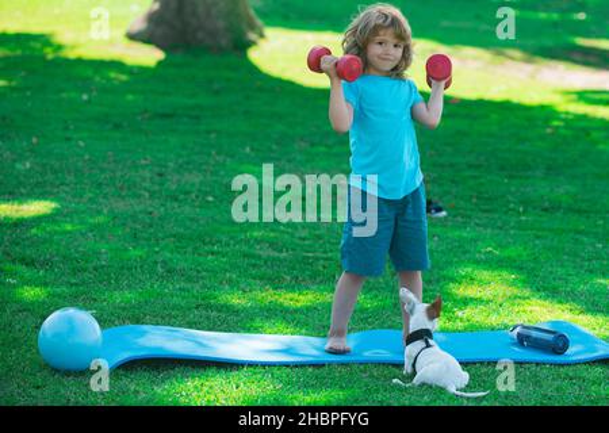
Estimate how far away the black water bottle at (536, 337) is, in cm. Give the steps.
Edges: (510, 331), (569, 345)
True span ≈ 32.5 cm
Span in the image = √((569 - 510)² + (345 - 331)²) = 61 px
Focal length ≈ 2020 px
Depth = focal length × true span / span in the image = 2020 × 32.5 / 61 = 1076.2 cm
